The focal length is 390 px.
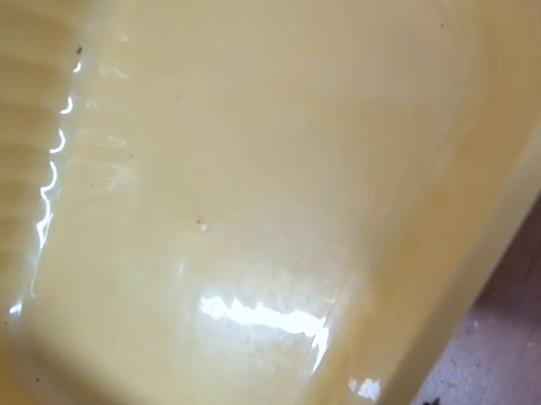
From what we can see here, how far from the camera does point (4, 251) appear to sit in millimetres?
186

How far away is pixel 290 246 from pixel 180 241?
4.5 cm

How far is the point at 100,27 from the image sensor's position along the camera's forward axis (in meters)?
0.162

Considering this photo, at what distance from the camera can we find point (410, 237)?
0.123m

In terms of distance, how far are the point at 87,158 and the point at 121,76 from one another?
1.32 inches

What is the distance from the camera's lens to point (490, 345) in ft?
0.389

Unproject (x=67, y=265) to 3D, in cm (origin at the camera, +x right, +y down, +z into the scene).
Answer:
(-8.0, 2.5, 18.4)

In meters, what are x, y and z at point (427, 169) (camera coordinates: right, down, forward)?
(0.051, -0.010, 0.119)

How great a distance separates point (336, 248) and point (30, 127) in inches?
4.85

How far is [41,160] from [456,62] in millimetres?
160

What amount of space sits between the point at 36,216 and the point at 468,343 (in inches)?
6.91

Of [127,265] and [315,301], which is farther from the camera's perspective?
[127,265]

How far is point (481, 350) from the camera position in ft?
0.393

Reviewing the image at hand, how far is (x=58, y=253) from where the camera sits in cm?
18.5

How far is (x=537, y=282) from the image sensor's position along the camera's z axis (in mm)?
110

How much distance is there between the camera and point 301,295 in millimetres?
143

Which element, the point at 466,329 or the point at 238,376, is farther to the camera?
the point at 238,376

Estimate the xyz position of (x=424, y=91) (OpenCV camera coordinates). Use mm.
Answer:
(49, -33, 116)

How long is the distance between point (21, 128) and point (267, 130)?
0.094 metres

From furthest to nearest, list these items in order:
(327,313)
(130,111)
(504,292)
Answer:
(130,111), (327,313), (504,292)

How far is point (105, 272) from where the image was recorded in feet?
0.579

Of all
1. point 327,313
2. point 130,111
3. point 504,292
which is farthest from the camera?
point 130,111
